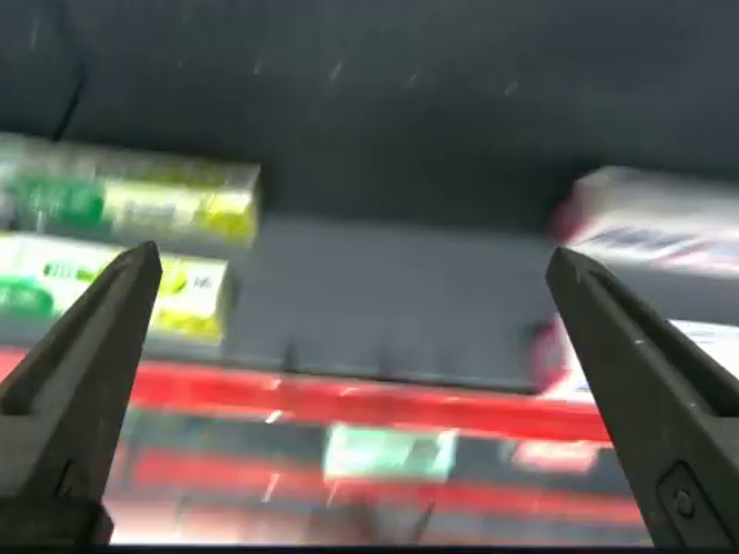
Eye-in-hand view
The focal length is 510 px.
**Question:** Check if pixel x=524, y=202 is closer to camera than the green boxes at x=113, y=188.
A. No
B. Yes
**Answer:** A. No

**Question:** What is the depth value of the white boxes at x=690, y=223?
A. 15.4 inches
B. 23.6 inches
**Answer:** A. 15.4 inches

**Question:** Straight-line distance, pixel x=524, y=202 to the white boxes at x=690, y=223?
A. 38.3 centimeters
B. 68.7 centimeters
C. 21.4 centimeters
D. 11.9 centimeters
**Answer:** D. 11.9 centimeters

